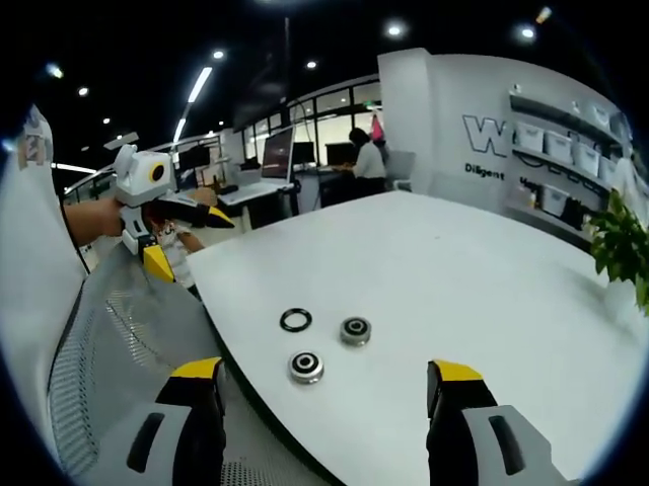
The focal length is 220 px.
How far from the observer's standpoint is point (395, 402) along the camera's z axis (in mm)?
189

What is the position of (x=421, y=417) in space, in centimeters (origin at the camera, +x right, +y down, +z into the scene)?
(10.1, 17.1, 16.6)

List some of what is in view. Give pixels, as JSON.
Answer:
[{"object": "ring", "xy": [295, 320]}]

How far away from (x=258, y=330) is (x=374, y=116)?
106.84 inches

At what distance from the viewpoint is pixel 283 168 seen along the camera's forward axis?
30.99 inches

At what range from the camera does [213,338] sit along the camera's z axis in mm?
303

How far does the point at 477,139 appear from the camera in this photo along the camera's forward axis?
5.675ft

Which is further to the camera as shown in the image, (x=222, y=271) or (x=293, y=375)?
(x=222, y=271)

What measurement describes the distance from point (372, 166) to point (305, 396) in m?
2.235

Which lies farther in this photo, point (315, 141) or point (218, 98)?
point (315, 141)

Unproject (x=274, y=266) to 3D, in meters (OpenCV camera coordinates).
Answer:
(-0.117, 0.019, 0.467)

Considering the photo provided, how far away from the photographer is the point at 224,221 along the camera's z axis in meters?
0.289

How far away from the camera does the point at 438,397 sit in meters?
0.070

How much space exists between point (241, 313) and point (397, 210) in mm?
724

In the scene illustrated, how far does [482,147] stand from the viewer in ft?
5.708

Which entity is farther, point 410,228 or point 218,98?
point 218,98

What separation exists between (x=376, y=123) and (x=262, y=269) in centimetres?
251.4

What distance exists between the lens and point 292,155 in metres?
0.735
